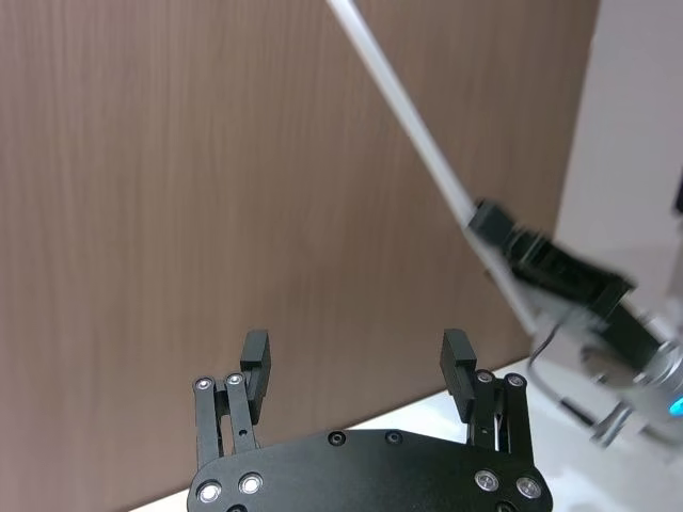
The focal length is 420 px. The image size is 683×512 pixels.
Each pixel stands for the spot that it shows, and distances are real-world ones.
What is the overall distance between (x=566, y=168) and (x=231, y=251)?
0.649 metres

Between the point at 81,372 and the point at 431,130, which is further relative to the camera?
the point at 431,130

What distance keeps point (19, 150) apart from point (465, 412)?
0.323m

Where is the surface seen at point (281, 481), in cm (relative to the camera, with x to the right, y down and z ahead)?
(-1.6, 6.1, 11.5)

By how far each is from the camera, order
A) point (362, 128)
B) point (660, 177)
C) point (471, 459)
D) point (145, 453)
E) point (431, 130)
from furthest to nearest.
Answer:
point (660, 177), point (431, 130), point (362, 128), point (145, 453), point (471, 459)

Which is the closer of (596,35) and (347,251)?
(347,251)

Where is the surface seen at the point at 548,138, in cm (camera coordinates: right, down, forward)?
(34.6, -20.0, 69.6)

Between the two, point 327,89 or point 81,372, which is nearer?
point 81,372

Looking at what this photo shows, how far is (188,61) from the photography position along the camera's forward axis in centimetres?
33.5

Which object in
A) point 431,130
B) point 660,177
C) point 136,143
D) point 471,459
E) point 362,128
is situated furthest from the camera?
point 660,177

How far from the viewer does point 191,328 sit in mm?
389

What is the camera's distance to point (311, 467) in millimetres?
117

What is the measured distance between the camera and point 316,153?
42.8 cm

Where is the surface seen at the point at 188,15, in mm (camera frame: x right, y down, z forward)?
(-120, -191, 328)

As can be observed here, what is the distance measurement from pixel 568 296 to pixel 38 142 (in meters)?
0.350

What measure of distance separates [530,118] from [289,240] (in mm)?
458

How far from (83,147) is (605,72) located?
0.780 meters

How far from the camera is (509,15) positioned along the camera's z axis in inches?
22.15

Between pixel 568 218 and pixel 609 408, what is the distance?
1.101 feet

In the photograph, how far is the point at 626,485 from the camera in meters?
0.517

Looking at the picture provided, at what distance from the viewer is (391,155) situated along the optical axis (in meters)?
0.489

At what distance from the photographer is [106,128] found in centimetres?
31.2

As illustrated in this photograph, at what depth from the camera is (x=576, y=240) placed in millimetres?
762
